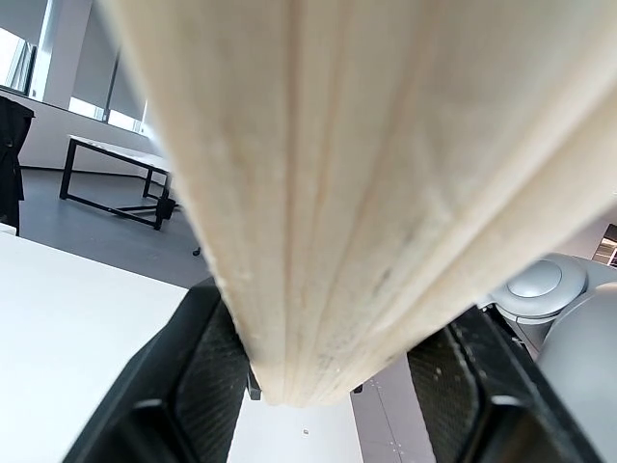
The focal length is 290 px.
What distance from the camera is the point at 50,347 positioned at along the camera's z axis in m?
0.38

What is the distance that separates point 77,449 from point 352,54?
7.0cm

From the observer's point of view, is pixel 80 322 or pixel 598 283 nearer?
pixel 598 283

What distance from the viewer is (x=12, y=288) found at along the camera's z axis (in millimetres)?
451

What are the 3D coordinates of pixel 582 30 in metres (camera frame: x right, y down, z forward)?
(0.034, -0.028, 0.036)

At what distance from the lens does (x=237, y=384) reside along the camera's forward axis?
7.3 centimetres

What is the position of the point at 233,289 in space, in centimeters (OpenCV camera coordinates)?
(-1.6, 0.8, 5.6)

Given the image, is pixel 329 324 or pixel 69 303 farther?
pixel 69 303

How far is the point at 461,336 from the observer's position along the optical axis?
0.06 metres

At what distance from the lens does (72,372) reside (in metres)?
0.36

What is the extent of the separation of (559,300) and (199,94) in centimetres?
29.7

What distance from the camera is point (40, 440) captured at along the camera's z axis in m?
0.27

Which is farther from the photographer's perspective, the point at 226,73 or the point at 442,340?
the point at 442,340

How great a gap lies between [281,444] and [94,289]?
1.405ft

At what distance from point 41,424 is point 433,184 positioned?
1.379 ft

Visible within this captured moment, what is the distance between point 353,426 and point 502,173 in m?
0.48

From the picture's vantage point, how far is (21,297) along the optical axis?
1.451 ft

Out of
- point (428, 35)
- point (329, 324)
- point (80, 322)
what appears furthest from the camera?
point (80, 322)

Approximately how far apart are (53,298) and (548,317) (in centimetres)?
64.9

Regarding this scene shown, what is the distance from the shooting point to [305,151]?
0.04m

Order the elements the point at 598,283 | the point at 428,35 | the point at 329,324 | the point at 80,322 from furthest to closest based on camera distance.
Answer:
1. the point at 80,322
2. the point at 598,283
3. the point at 329,324
4. the point at 428,35

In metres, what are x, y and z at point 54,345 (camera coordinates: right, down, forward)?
(-0.346, 0.125, 0.382)

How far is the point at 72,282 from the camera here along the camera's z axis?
1.735 ft
